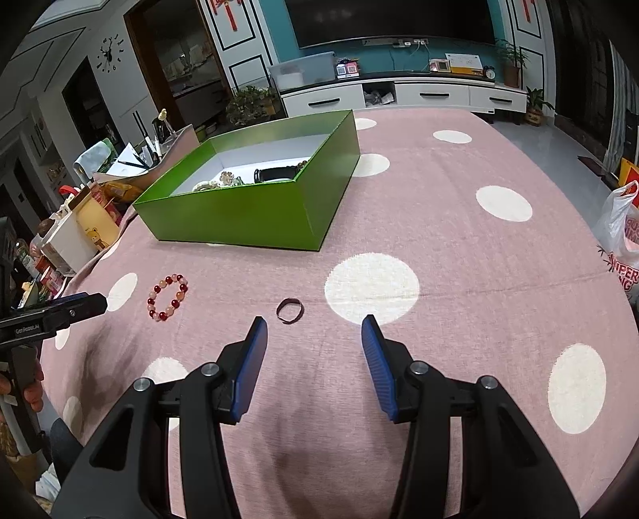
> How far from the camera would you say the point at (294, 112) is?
around 64.4 inches
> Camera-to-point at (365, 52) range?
around 56.2 inches
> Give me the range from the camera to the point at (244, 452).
around 4.6 inches
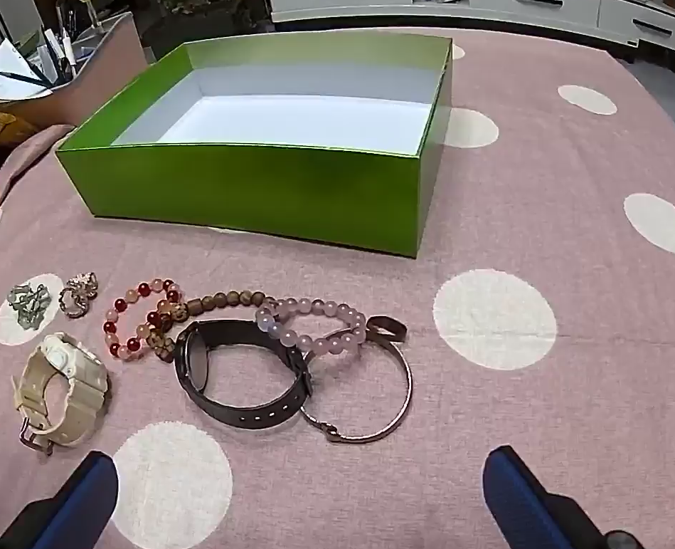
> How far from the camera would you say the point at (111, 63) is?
around 19.4 inches
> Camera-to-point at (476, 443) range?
around 7.5 inches
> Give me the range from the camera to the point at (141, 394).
around 8.8 inches
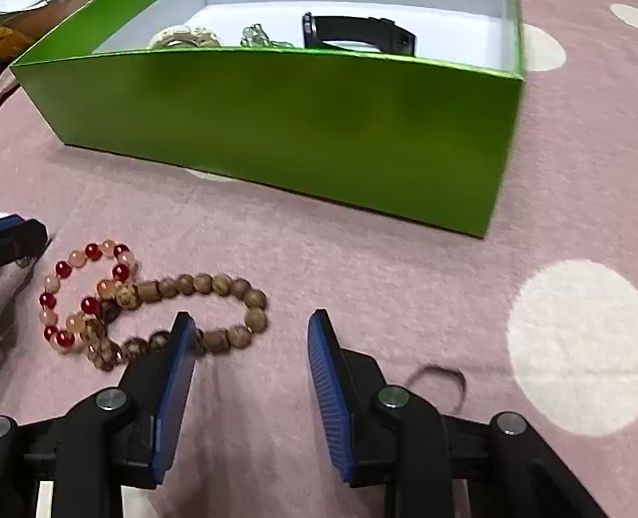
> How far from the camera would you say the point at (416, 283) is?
around 5.8 inches
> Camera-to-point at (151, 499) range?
around 4.5 inches
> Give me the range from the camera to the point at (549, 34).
around 8.9 inches
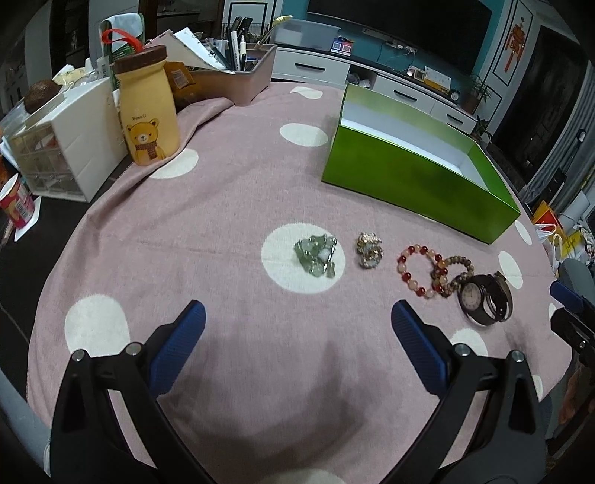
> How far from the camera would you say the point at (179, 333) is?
around 3.1 inches
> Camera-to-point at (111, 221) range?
around 6.8 inches
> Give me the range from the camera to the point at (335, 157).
around 8.9 inches
